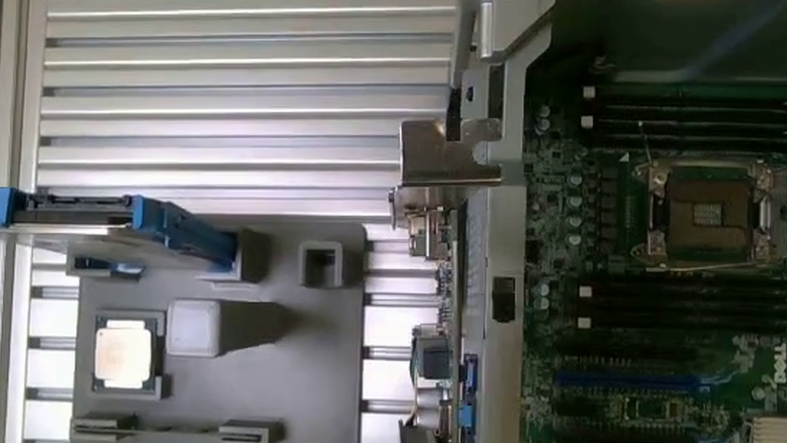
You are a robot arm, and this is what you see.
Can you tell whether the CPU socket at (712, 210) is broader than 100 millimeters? No.
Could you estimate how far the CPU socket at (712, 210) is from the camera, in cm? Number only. 38.6
